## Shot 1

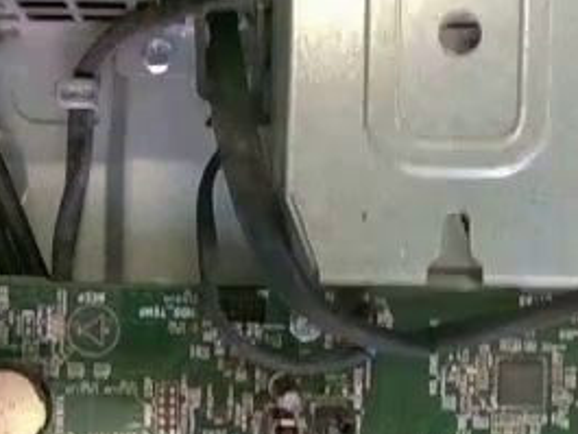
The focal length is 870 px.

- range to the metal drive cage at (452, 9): 12.7cm
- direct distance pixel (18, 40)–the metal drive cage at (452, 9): 12.6cm
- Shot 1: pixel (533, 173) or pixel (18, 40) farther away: Pixel (18, 40)
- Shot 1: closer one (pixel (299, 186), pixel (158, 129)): Pixel (299, 186)
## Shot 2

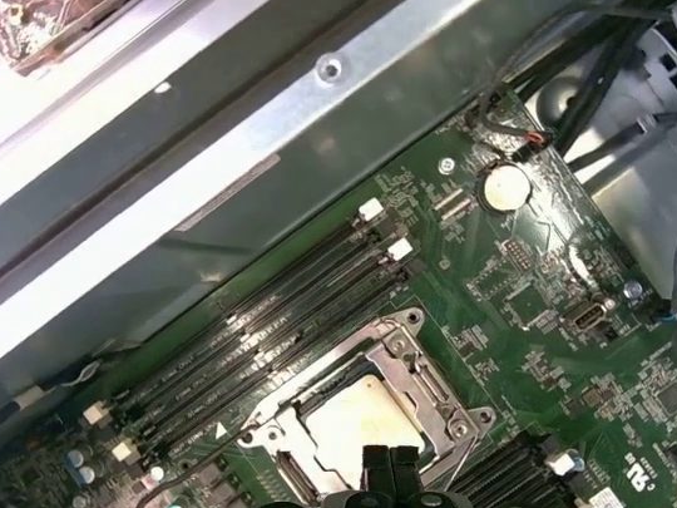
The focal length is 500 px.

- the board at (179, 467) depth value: 22.8cm
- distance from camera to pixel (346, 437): 21.6cm
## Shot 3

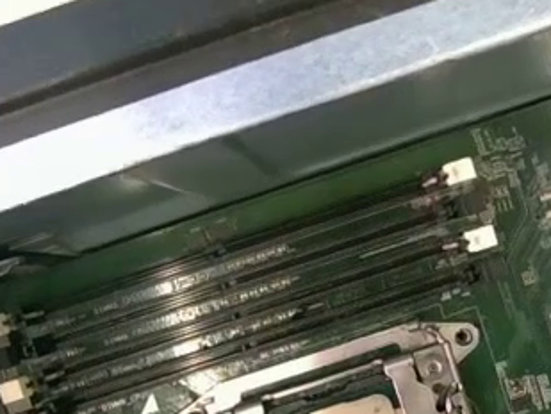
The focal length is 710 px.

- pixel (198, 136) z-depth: 7.9cm
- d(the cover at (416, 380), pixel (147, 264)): 9.2cm
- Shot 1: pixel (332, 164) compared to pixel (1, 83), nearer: Pixel (332, 164)
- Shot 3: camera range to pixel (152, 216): 22.6cm
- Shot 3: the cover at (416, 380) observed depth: 21.2cm
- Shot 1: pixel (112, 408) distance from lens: 20.3cm
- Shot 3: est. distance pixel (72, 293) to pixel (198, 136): 16.7cm
